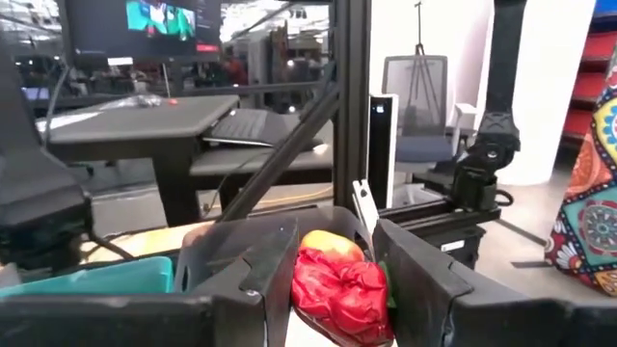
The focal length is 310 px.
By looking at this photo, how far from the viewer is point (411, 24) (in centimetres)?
301.5

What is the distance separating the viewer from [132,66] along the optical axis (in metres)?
0.691

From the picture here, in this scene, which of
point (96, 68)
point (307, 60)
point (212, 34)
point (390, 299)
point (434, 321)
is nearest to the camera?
point (434, 321)

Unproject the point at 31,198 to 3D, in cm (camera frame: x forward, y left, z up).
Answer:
(29.3, 26.5, -2.0)

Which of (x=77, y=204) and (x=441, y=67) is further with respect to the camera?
(x=441, y=67)

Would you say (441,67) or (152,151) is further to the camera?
(441,67)

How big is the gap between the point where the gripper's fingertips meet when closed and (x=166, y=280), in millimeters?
276

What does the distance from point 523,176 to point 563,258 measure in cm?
131.6

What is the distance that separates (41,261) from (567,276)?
216.5 centimetres

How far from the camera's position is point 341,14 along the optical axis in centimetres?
33.7

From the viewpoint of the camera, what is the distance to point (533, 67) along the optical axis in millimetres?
2466

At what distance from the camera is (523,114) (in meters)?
2.570

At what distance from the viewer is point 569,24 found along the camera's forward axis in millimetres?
2372

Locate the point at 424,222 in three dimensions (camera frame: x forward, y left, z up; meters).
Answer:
(0.488, -0.178, -0.071)

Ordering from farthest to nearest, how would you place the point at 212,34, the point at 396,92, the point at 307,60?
1. the point at 307,60
2. the point at 396,92
3. the point at 212,34

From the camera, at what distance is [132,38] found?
2.166 feet

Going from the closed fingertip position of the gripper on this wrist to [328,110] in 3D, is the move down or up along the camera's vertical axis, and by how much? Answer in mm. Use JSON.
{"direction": "up", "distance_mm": 97}

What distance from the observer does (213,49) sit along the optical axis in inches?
39.59

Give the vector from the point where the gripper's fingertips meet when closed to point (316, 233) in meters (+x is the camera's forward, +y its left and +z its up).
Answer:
(0.240, 0.004, -0.044)

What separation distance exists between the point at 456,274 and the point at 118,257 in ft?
1.454

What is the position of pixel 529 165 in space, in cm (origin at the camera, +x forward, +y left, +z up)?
(271.6, -191.8, 10.1)

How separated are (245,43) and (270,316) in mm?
3344

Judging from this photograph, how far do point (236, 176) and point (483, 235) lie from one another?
1.516 feet

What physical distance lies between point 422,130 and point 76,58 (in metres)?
2.289

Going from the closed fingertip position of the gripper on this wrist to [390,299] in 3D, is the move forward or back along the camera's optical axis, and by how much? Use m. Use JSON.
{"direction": "back", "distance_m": 0.022}

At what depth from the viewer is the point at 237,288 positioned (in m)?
0.059

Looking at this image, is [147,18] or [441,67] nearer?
[147,18]
